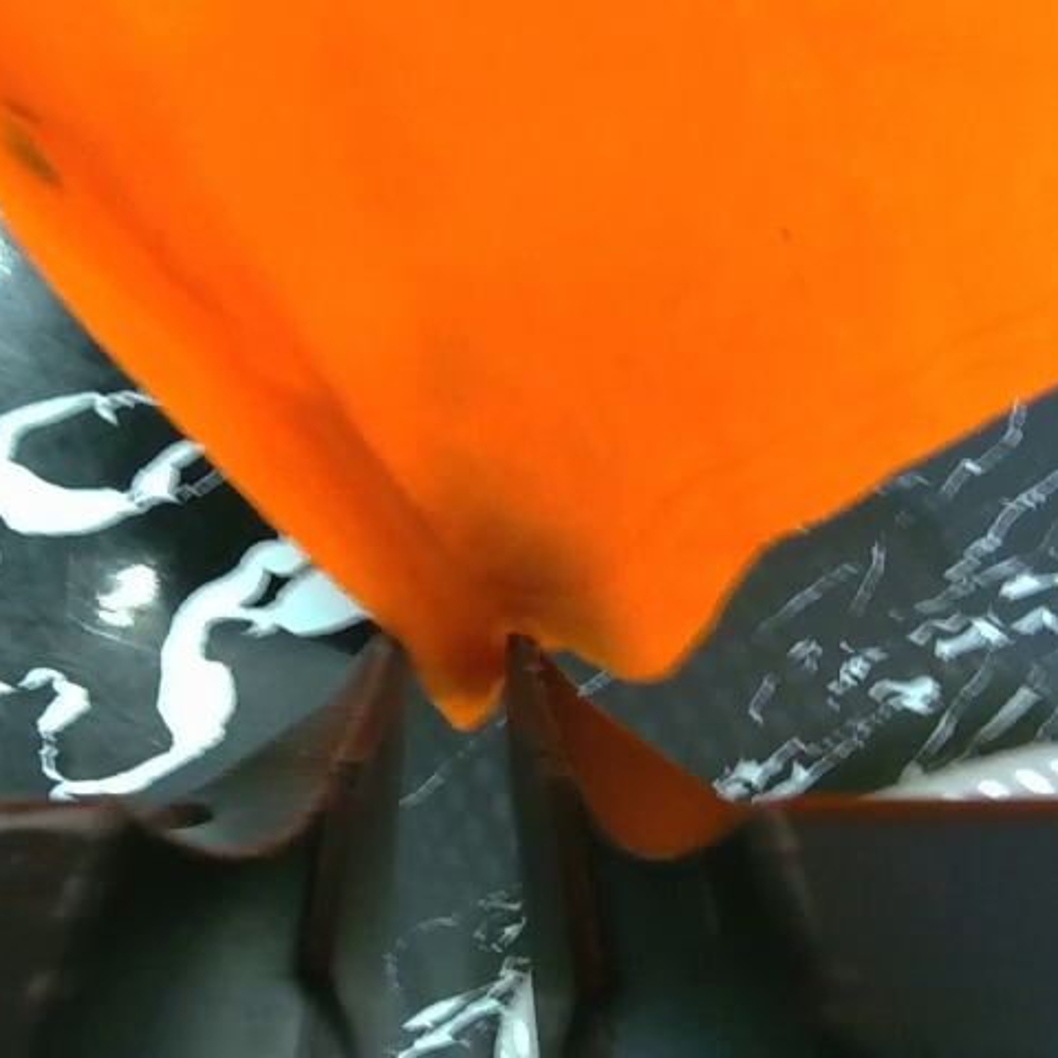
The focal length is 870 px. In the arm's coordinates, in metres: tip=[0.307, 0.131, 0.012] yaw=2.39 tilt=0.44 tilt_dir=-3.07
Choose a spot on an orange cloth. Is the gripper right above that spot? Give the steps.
Orange cloth: pixel (547, 303)
Spot straight below the gripper: (447, 645)
Gap right in the picture ~ 0.016 m
Gap up in the picture ~ 0.059 m
Picture right, in the arm's axes = (cos(yaw), sin(yaw)) = (cos(2.39), sin(2.39)) = (-0.731, 0.683)
Picture up, in the arm's axes = (-sin(yaw), cos(yaw)) = (-0.683, -0.731)
Move = gap right * picture right + gap up * picture up = 0.016 * (-0.731, 0.683) + 0.059 * (-0.683, -0.731) = (-0.052, -0.032) m
Target = tip + move = (0.307, 0.131) + (-0.052, -0.032) = (0.255, 0.099) m
Length of the move = sqrt((-0.052)**2 + (-0.032)**2) = 0.061 m
Lined up (within 0.02 m)? 0.061 >= 0.02, so no
